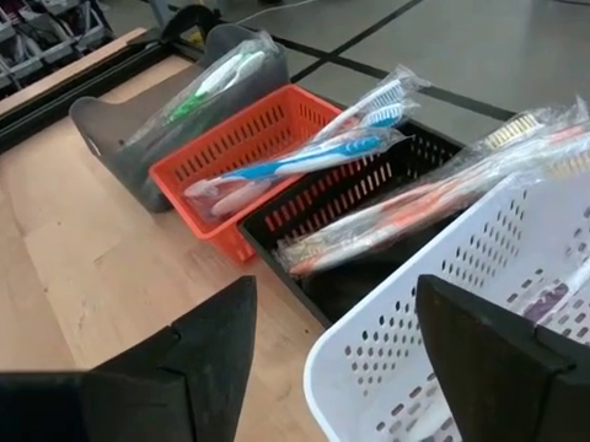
[request] The white plastic basket located at 470,268: nearer than 10 centimeters to the end effector's fingertips? (yes/no)
[reply] no
